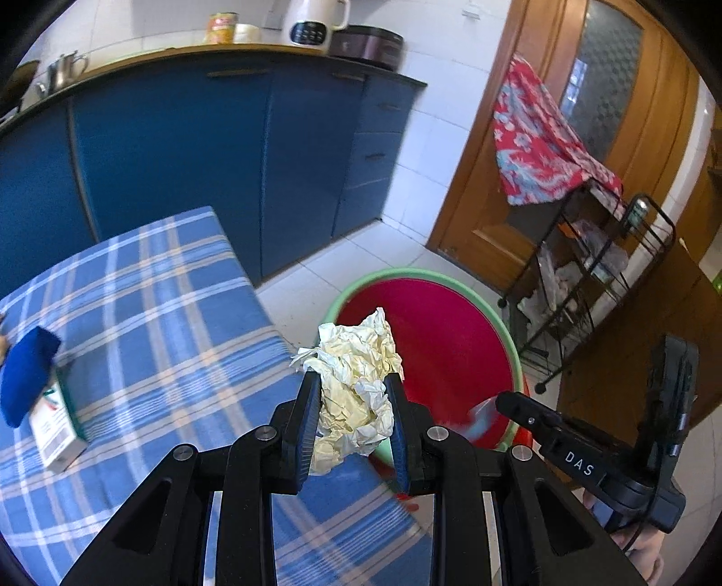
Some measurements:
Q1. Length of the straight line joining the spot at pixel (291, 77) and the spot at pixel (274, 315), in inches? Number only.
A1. 29.1

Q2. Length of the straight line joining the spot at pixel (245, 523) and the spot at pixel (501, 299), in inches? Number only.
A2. 52.8

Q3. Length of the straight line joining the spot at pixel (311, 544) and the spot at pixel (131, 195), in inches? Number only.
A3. 25.0

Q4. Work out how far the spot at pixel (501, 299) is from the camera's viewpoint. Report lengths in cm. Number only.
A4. 117.7

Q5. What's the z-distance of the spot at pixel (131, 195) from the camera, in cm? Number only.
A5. 40.1

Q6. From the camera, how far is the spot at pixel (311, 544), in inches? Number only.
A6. 4.8

